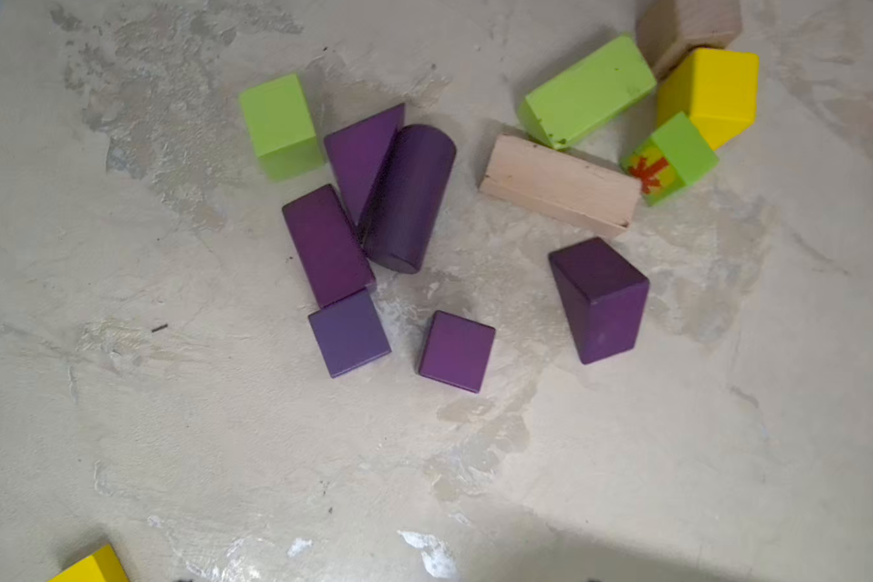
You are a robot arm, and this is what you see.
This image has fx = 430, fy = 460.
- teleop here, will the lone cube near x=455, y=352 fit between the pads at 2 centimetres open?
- no
